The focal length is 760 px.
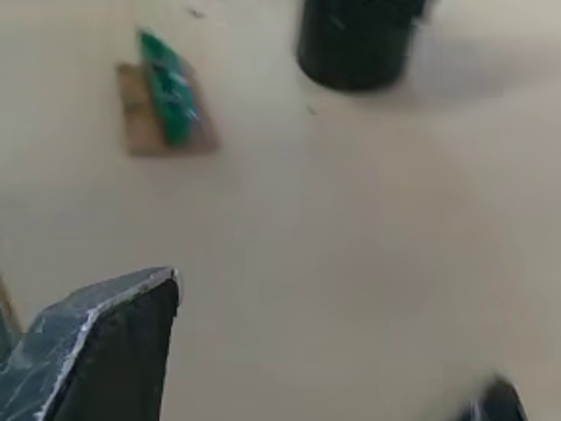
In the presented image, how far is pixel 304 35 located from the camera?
0.917ft

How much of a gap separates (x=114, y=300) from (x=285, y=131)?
18.9 centimetres

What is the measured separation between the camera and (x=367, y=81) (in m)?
0.283

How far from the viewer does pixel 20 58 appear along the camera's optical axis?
0.281 meters

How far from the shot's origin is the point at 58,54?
0.285 metres

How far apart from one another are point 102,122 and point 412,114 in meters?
0.110

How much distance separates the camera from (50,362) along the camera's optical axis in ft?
0.237

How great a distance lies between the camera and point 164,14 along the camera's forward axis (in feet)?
1.014

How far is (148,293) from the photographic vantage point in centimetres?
9.1

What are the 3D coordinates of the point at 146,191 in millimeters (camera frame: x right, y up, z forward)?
(-41, 6, 242)

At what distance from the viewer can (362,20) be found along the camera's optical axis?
26.2cm

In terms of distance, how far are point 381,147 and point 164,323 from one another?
17.9cm

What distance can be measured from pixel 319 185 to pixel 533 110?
0.098m

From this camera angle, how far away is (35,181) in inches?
9.53

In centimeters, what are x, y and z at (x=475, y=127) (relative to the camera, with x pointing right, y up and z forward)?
(7.3, 3.1, 27.6)

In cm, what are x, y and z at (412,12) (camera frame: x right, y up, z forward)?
(4.7, 7.0, 26.4)
